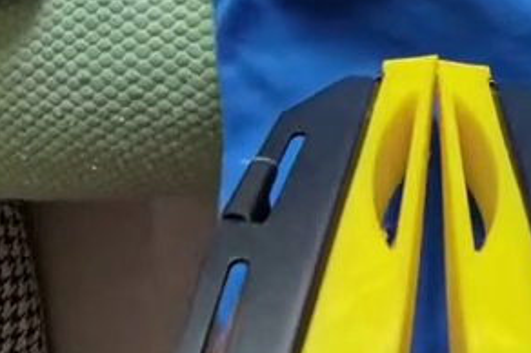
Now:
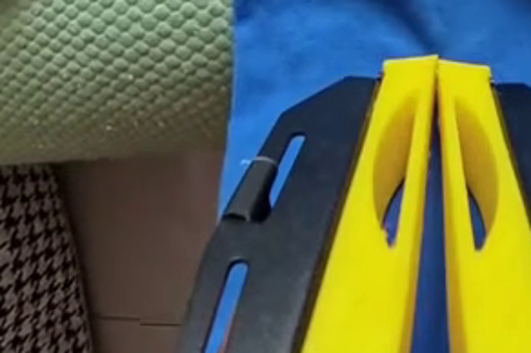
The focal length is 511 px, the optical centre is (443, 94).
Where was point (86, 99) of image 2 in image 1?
[76, 138]
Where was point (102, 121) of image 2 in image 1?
[90, 158]
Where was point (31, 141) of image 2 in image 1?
[17, 174]
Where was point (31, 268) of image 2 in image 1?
out of view
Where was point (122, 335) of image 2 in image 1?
out of view
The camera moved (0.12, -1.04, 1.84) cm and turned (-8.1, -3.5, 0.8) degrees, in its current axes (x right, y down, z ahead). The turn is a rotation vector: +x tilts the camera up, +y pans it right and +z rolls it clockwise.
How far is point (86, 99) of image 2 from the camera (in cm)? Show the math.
Same point in image 1: (76, 138)
Lens distortion: too large to triangulate
Depth by eye ≈ 20.9 cm
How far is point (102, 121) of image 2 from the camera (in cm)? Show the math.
Same point in image 1: (90, 158)
Lens distortion: too large to triangulate
Depth by eye ≈ 21.8 cm
